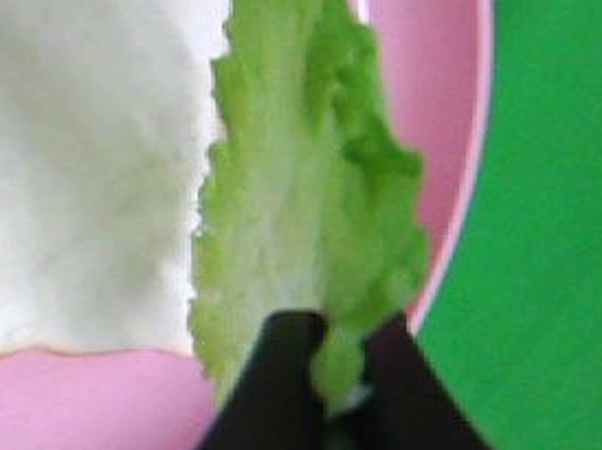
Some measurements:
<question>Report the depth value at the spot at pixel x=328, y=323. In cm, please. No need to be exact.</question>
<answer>11 cm</answer>
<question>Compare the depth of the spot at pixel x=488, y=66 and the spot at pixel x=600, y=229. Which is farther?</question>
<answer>the spot at pixel x=600, y=229</answer>
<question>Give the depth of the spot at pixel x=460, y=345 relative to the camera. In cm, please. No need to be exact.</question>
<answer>30 cm</answer>
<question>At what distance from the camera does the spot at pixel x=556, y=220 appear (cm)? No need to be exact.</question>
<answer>31 cm</answer>
